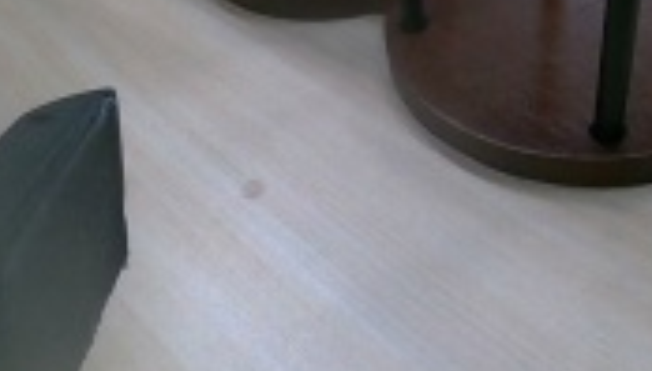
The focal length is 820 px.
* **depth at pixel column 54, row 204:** 0.08 m.
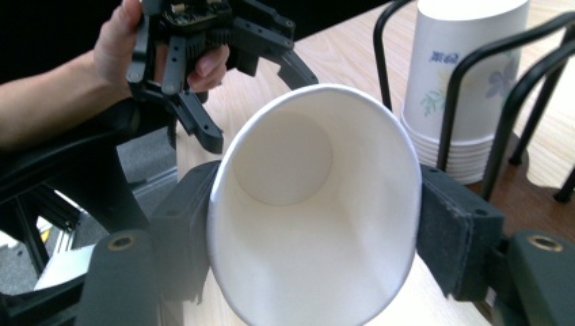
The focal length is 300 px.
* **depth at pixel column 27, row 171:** 0.35 m.
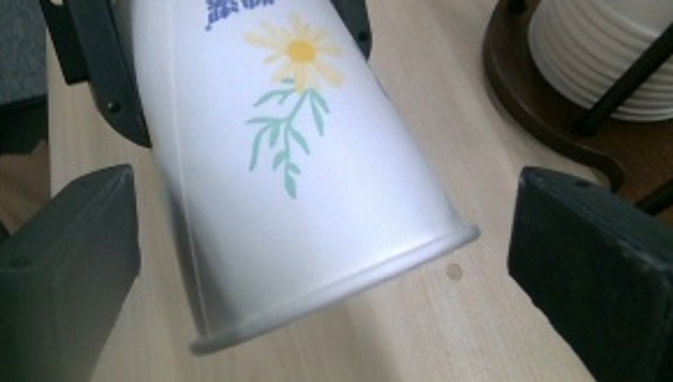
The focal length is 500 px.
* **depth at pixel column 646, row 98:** 0.19 m.
